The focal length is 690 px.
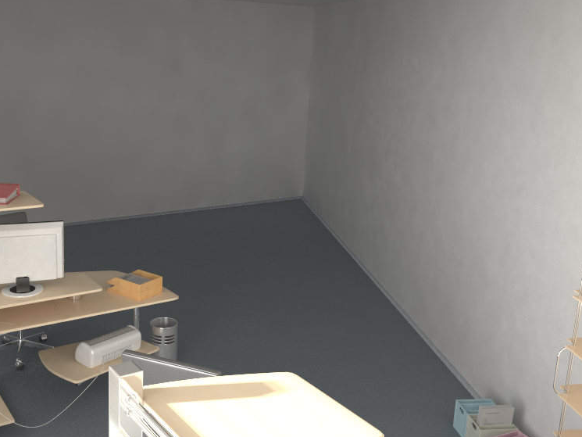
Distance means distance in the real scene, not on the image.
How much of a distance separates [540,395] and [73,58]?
6.60 m

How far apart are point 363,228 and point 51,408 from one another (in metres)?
4.29

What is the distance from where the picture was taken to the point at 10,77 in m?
8.01

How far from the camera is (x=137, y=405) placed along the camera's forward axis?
187 cm

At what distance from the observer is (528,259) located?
4497mm

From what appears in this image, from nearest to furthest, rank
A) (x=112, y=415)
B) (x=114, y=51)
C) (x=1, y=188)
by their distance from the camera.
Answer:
(x=112, y=415) < (x=1, y=188) < (x=114, y=51)

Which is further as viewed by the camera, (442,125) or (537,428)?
(442,125)

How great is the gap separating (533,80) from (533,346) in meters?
1.66

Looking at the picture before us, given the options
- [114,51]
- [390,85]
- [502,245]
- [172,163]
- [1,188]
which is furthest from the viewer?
[172,163]

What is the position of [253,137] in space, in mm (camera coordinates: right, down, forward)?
(-565, -1211, 10367)

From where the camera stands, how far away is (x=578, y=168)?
397 cm

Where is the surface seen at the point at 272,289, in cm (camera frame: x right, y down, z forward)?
(-19, 72, 707)

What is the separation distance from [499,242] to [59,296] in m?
2.94

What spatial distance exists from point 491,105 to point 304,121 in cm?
609

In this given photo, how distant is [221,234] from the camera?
8914 millimetres

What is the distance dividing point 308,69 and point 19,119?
4498 mm

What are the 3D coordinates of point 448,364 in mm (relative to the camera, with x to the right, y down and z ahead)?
(1241, 1156, 5642)

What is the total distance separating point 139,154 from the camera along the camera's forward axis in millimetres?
9282

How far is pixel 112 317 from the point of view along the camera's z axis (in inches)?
241

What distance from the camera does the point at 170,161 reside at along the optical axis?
31.5ft

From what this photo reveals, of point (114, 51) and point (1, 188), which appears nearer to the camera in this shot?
point (1, 188)

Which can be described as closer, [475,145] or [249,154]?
[475,145]

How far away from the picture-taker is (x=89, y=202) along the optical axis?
9.00m
